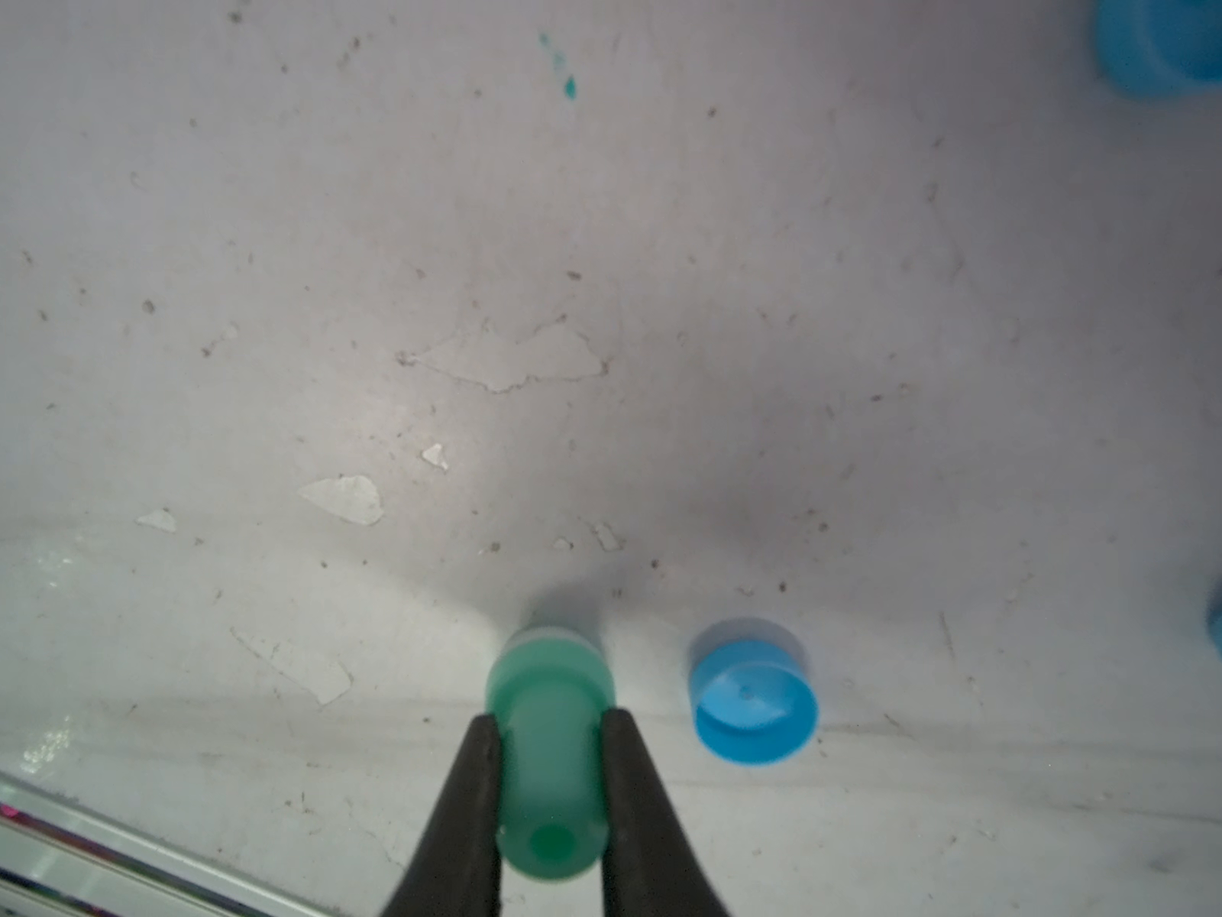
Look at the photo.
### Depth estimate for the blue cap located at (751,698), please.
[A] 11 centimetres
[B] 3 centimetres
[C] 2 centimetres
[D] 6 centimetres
[A]

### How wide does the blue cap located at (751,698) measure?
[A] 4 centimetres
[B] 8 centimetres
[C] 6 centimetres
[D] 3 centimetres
[D]

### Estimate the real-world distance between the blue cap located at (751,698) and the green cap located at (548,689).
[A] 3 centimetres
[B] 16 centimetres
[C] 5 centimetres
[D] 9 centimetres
[C]

